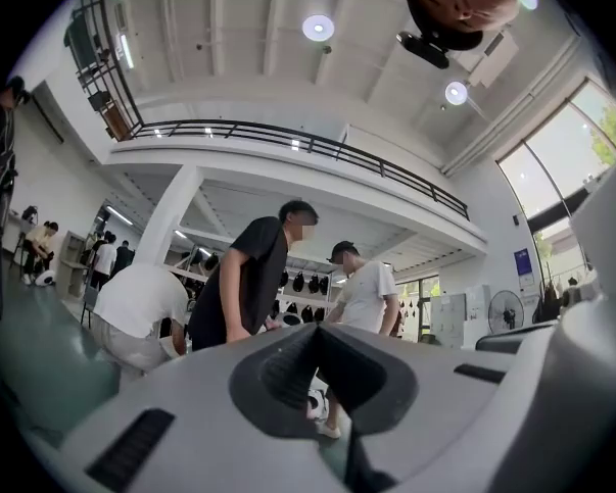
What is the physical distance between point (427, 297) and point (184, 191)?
5.802 metres

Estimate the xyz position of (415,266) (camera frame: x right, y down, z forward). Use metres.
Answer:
(3.270, 0.620, 4.086)

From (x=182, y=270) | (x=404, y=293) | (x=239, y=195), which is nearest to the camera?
(x=182, y=270)

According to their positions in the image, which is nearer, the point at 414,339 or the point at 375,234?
the point at 375,234

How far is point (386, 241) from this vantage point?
3022 mm

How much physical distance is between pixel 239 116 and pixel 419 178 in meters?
5.157

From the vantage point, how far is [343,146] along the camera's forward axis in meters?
2.269

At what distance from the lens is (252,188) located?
216.3cm

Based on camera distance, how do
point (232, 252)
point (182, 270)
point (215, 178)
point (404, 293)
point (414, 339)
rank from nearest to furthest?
point (232, 252), point (182, 270), point (215, 178), point (414, 339), point (404, 293)

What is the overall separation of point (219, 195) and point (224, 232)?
52.07 inches

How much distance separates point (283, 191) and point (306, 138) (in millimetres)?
1257

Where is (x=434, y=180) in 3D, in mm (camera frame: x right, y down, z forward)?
(3043, -1633, 2903)

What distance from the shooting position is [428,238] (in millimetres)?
2539

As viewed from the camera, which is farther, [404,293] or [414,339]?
[404,293]

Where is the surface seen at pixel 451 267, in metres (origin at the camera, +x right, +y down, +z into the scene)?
(3.513, 0.521, 2.920)

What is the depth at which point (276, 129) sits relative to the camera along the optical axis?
7.027 ft

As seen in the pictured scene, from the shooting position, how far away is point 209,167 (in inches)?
60.45

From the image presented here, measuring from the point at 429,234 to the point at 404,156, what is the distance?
2.141 meters

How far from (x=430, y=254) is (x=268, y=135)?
4.326 metres

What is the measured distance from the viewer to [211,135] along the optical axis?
6.684 ft

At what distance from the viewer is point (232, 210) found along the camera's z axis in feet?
9.252

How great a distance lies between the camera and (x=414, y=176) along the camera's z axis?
8.086 ft

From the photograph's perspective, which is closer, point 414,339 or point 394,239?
point 394,239
